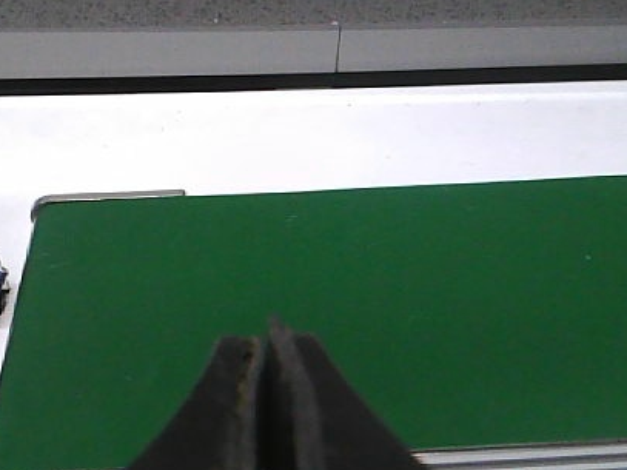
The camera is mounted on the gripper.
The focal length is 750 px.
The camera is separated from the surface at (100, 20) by 52.1 cm.
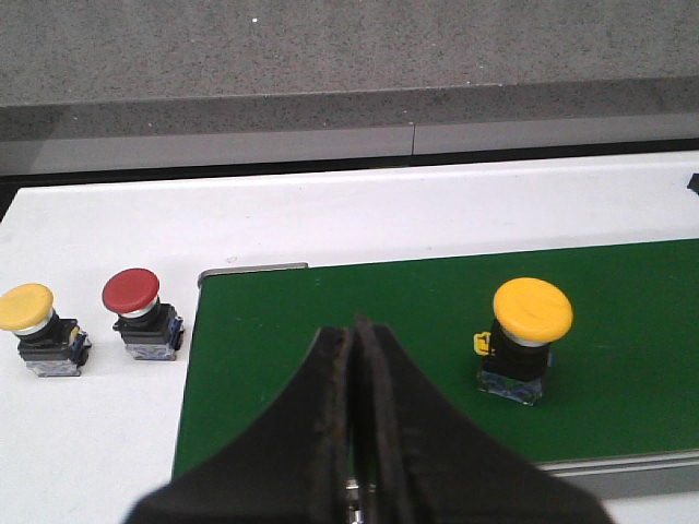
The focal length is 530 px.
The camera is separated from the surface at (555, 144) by 56.7 cm.
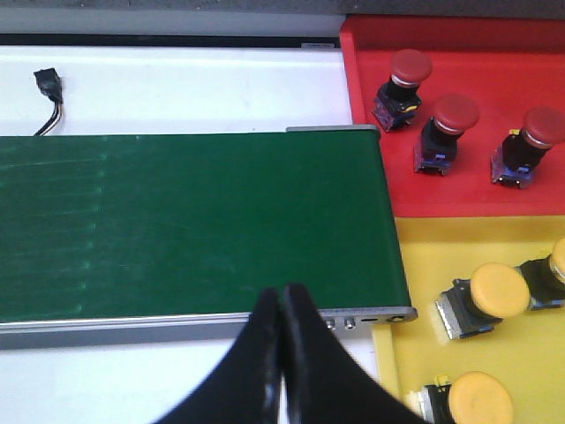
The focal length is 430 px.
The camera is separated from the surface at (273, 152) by 35.0 cm.
